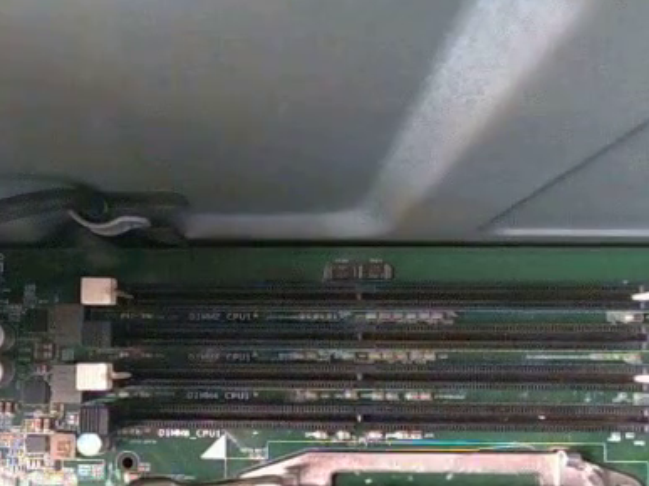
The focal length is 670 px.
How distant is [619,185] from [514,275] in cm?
5.0

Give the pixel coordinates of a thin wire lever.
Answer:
[203, 483]

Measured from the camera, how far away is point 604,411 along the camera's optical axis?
16.9cm

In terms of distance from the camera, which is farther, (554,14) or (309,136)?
(309,136)

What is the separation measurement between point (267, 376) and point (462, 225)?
0.060m

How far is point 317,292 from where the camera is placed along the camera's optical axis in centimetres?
17.0

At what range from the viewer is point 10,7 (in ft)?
0.217

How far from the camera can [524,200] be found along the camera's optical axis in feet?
0.451

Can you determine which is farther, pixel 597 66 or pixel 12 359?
pixel 12 359

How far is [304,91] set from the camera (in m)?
0.090

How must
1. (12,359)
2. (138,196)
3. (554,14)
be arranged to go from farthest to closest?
(12,359), (138,196), (554,14)

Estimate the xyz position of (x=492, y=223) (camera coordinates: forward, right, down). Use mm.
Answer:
(158, 38, -4)

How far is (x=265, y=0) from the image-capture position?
0.068 m

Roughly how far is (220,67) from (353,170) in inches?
1.88

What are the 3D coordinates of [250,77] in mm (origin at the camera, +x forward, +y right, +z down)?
(86, -10, -21)

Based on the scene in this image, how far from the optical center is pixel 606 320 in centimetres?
17.2

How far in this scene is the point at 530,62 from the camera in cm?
7.8

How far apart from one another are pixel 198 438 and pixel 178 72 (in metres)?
0.108
